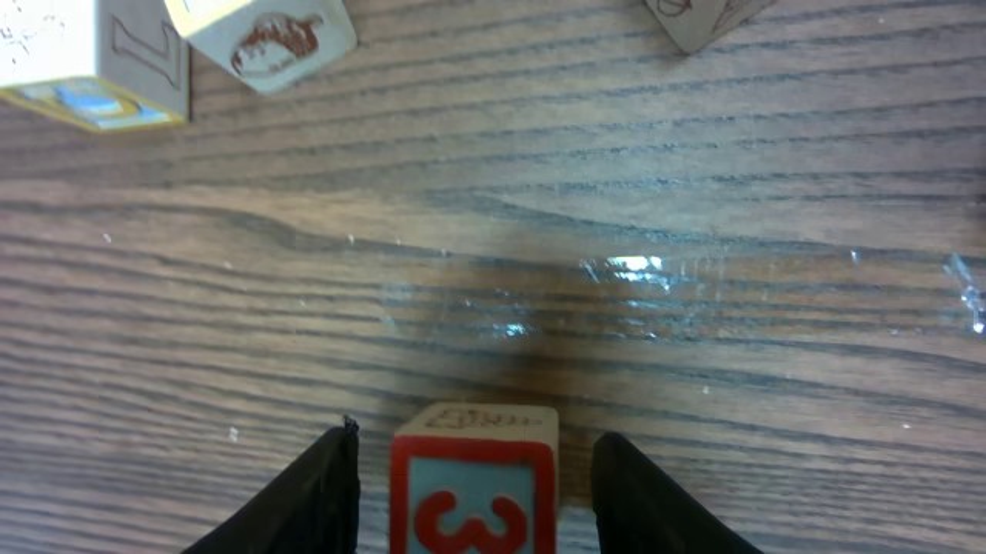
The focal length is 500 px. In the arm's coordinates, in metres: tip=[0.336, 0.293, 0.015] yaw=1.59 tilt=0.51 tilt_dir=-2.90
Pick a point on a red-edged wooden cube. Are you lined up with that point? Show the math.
Red-edged wooden cube: at (473, 454)
Going straight down, the gripper lands at: (487, 458)
Error right in the picture ≈ -0.001 m
Error up in the picture ≈ 0.006 m
Picture right, in the arm's axes = (cos(yaw), sin(yaw)) = (cos(1.59), sin(1.59)) = (-0.019, 1.000)
Picture up, in the arm's axes = (-sin(yaw), cos(yaw)) = (-1.000, -0.019)
Move = error right · picture right + error up · picture up = -0.001 · (-0.019, 1.000) + 0.006 · (-1.000, -0.019) = (-0.006, -0.001) m
Target = tip + move = (0.336, 0.293) + (-0.006, -0.001) = (0.330, 0.292) m
Distance to move = √((-0.006)² + (-0.001)²) = 0.006 m
Lined up (within 0.02 m)? 0.006 < 0.02, so yes
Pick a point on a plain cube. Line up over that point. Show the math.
Plain cube: at (703, 30)
Going straight down, the gripper lands at: (487, 458)
Error right in the picture ≈ 0.045 m
Error up in the picture ≈ 0.090 m
Picture right, in the arm's axes = (cos(yaw), sin(yaw)) = (cos(1.59), sin(1.59)) = (-0.019, 1.000)
Picture up, in the arm's axes = (-sin(yaw), cos(yaw)) = (-1.000, -0.019)
Move = error right · picture right + error up · picture up = 0.045 · (-0.019, 1.000) + 0.090 · (-1.000, -0.019) = (-0.091, 0.043) m
Target = tip + move = (0.336, 0.293) + (-0.091, 0.043) = (0.245, 0.336) m
Distance to move = √((-0.091)² + 0.043²) = 0.101 m
Lined up before moving (within 0.02 m)? 0.101 ≥ 0.02, so no
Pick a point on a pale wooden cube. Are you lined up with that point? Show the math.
Pale wooden cube: at (271, 39)
Going straight down, the gripper lands at: (487, 458)
Error right in the picture ≈ -0.051 m
Error up in the picture ≈ 0.090 m
Picture right, in the arm's axes = (cos(yaw), sin(yaw)) = (cos(1.59), sin(1.59)) = (-0.019, 1.000)
Picture up, in the arm's axes = (-sin(yaw), cos(yaw)) = (-1.000, -0.019)
Move = error right · picture right + error up · picture up = -0.051 · (-0.019, 1.000) + 0.090 · (-1.000, -0.019) = (-0.089, -0.053) m
Target = tip + move = (0.336, 0.293) + (-0.089, -0.053) = (0.247, 0.240) m
Distance to move = √((-0.089)² + (-0.053)²) = 0.104 m
Lined up (within 0.02 m)? 0.104 ≥ 0.02, so no
